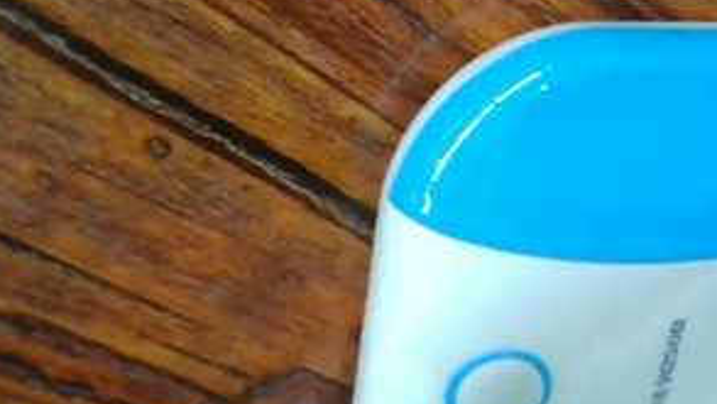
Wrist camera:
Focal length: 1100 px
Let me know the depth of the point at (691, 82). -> ~249 millimeters.
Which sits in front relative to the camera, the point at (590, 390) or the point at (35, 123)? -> The point at (35, 123).
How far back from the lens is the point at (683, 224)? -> ~260 millimeters.
